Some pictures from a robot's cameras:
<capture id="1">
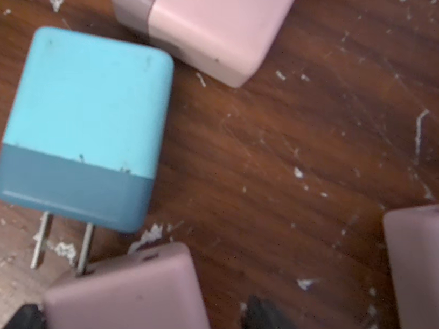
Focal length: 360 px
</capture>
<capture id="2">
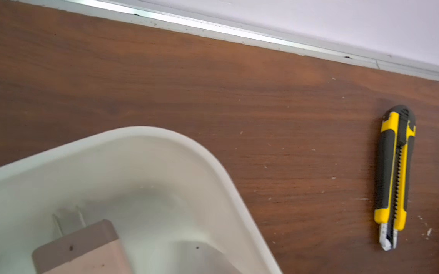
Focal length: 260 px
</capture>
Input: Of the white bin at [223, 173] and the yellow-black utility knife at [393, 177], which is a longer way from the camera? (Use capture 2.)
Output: the yellow-black utility knife
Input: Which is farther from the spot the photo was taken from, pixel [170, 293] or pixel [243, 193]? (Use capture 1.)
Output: pixel [243, 193]
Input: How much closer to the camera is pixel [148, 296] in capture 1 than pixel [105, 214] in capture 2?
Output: 9 cm
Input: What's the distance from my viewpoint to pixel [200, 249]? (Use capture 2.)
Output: 18 cm
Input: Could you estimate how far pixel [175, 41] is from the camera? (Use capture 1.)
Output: 11 cm
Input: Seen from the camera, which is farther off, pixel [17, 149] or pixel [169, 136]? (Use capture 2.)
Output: pixel [17, 149]
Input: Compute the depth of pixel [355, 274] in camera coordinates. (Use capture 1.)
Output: 13 cm
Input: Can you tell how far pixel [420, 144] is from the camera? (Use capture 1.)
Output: 14 cm
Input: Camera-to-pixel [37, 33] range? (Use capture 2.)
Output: 23 cm
